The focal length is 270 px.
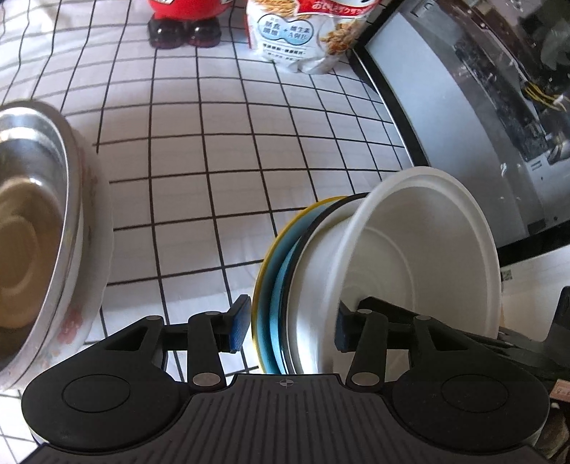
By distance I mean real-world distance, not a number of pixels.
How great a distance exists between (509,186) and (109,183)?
0.36 m

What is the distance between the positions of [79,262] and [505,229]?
336 millimetres

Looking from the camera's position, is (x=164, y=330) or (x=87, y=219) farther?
(x=87, y=219)

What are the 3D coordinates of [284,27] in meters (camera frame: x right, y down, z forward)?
(-0.001, -0.217, 0.226)

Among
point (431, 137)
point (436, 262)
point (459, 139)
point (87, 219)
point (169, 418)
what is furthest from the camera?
point (431, 137)

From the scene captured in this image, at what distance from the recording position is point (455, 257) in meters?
0.15

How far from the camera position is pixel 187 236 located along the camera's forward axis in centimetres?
19.1

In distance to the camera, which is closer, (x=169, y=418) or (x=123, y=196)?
(x=169, y=418)

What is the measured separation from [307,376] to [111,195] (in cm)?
19.1

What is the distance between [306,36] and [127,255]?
279 millimetres

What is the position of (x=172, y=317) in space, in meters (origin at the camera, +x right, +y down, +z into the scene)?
(-0.078, 0.059, 0.168)

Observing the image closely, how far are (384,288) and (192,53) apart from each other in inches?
12.24

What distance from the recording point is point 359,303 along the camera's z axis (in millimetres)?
169

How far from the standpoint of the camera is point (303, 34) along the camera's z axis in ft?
0.77

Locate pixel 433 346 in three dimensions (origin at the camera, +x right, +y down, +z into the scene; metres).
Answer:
(0.046, 0.035, 0.069)

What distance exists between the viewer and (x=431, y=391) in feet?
0.16

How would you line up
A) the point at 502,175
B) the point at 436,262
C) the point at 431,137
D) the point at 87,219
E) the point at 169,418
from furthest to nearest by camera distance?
the point at 431,137
the point at 502,175
the point at 436,262
the point at 87,219
the point at 169,418

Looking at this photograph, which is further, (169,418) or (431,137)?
(431,137)

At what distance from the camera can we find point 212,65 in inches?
9.93

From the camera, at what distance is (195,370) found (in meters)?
0.06

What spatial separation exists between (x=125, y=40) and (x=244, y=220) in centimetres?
27.2

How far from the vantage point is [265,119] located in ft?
0.84

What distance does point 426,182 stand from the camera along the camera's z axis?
12.9cm
